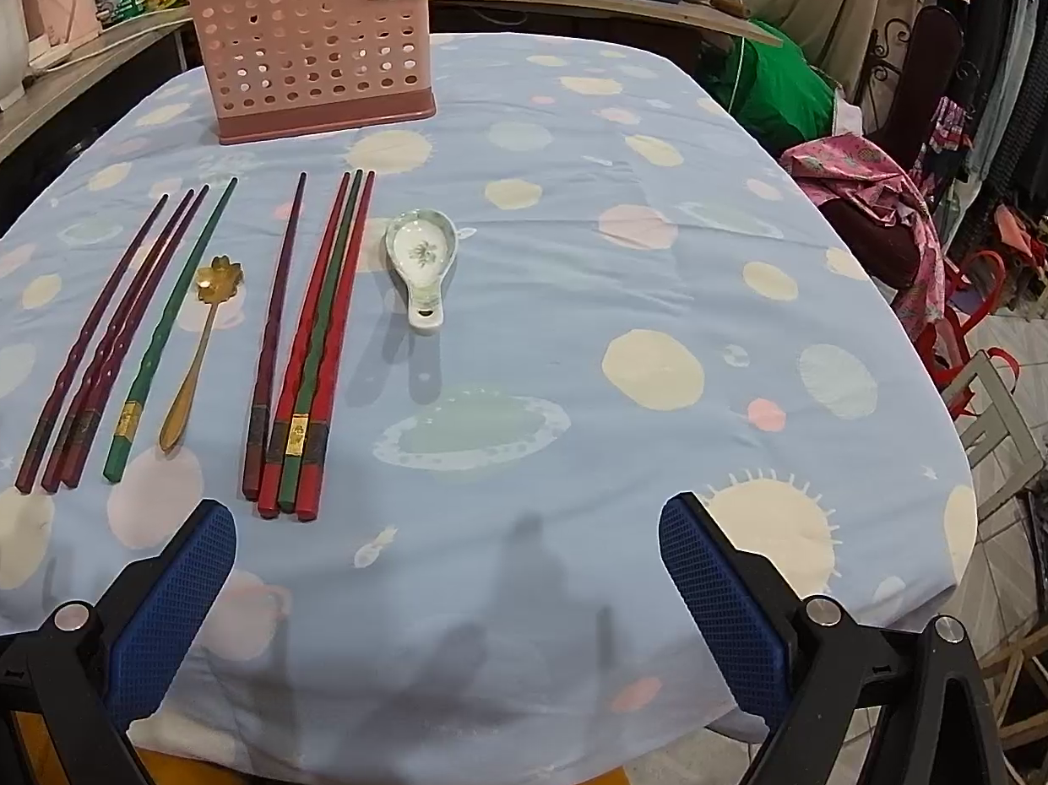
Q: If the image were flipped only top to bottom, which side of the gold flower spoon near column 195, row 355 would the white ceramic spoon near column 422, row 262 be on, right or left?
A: right
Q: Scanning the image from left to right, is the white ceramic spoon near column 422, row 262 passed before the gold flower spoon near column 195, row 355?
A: no
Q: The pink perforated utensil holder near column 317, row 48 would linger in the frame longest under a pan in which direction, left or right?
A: left
